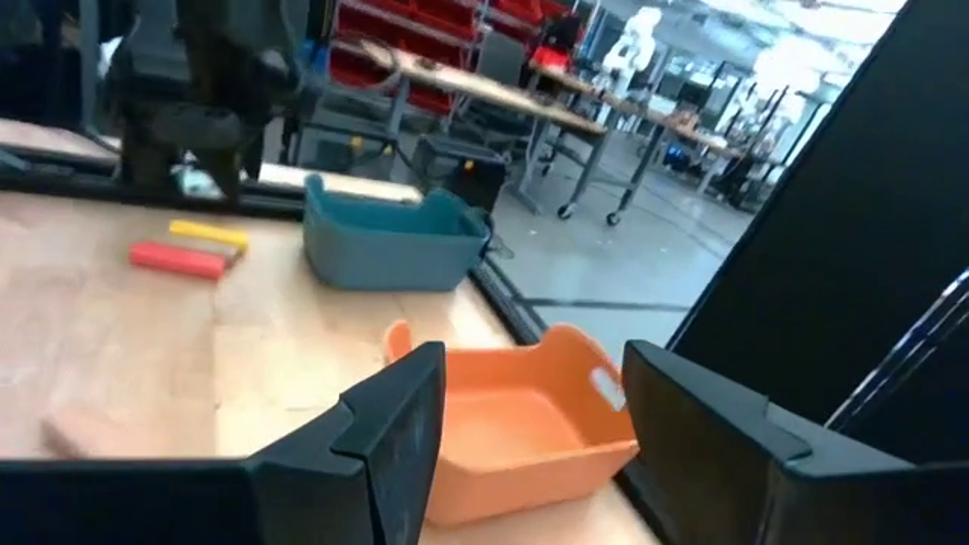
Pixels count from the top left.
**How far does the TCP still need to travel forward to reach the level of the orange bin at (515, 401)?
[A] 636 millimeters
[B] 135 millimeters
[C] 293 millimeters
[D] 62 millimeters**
[C]

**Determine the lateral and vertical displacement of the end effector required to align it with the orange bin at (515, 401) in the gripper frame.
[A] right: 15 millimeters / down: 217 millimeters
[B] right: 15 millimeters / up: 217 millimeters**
[A]

